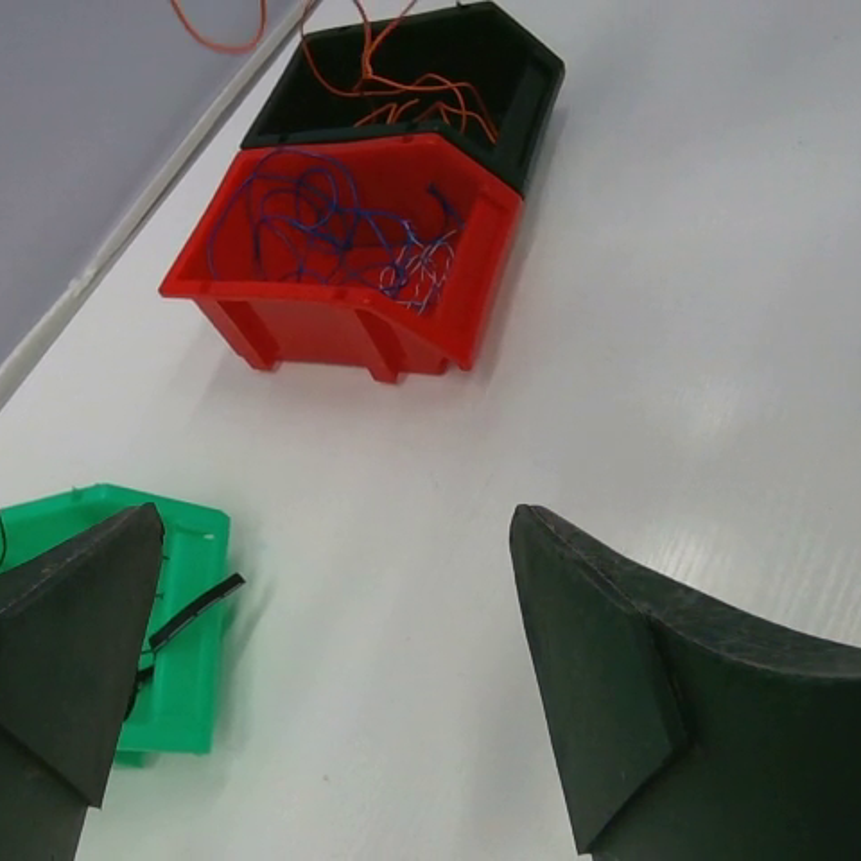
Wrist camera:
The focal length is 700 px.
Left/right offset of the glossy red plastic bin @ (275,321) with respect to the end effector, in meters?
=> 0.044 m to the left
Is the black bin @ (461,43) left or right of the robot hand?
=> Right
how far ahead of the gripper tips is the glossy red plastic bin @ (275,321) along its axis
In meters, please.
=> 0.229 m
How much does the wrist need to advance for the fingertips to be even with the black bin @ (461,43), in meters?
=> 0.403 m
